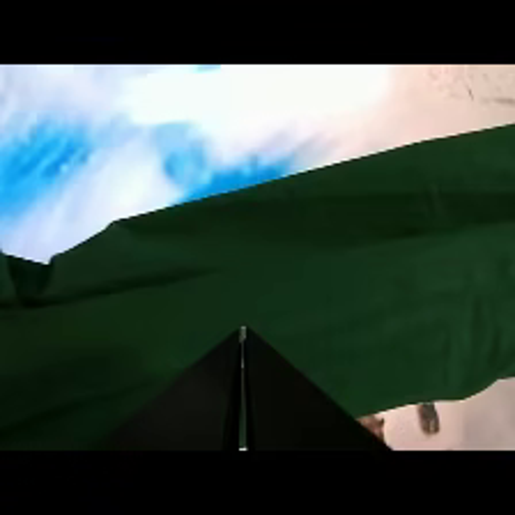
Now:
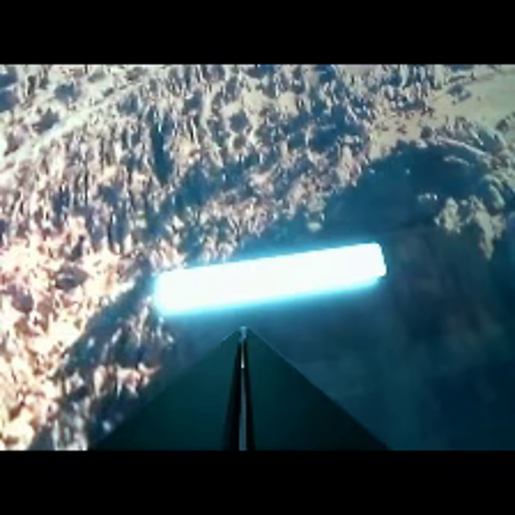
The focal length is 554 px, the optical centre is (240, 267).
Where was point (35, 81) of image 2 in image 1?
out of view
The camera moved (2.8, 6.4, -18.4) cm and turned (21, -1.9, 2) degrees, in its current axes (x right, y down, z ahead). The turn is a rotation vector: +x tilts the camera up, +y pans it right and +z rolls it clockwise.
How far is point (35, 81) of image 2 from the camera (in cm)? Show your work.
In image 1: out of view, so can't triangulate
Depth ~ 49.0 cm
